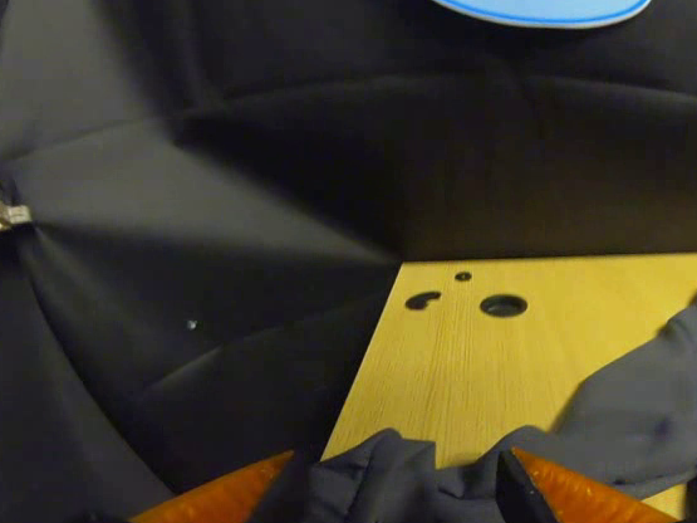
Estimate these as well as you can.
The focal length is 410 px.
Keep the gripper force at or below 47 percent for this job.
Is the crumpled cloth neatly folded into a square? No, it lies in loose, uneven folds.
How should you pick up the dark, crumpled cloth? Pinch a raised fold and lift gently.
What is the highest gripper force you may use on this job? 47 percent
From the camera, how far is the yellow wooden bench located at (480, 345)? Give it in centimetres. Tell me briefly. About 38.8 cm.
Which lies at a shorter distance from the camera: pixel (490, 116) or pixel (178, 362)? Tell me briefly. Looks like pixel (490, 116).
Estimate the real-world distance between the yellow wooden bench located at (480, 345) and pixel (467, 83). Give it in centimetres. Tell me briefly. I get 31.0 cm.
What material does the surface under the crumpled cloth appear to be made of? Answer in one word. Wood
